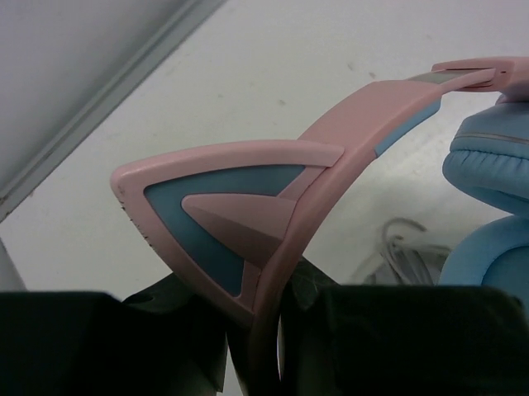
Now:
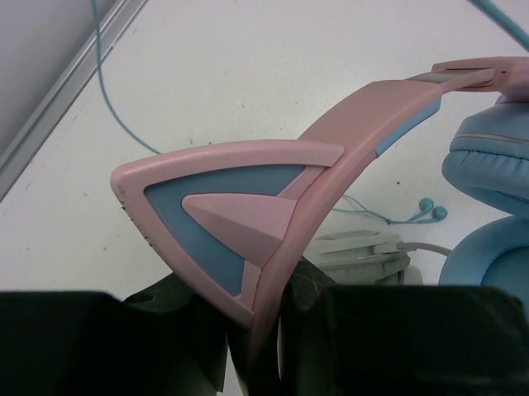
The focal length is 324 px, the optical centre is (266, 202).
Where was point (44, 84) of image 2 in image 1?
out of view
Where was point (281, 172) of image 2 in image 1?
moved
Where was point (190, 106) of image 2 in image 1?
[362, 24]
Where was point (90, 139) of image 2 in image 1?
[241, 37]
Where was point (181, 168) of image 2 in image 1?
moved
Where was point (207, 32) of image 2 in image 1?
out of view
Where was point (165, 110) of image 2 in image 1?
[331, 23]
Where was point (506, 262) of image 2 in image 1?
moved
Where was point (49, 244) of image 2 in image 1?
[173, 137]
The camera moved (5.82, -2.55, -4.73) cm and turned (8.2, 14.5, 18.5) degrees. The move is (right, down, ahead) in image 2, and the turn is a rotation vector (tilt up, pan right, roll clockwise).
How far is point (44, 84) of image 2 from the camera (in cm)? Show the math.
Same point in image 1: out of view, so can't triangulate
Depth ≈ 48.6 cm
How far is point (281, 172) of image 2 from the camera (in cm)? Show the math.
Same point in image 1: it moved, so can't triangulate
Depth ≈ 7.6 cm
